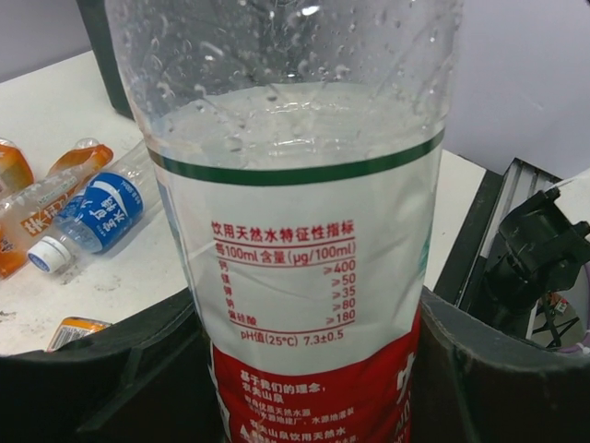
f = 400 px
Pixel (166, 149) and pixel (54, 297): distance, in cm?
42 cm.
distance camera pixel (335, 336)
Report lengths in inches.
3 in.
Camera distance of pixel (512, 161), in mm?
680 mm.
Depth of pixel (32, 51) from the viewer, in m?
0.66 m.
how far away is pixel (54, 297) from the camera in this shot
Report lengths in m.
0.42 m.
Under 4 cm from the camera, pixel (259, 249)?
No.
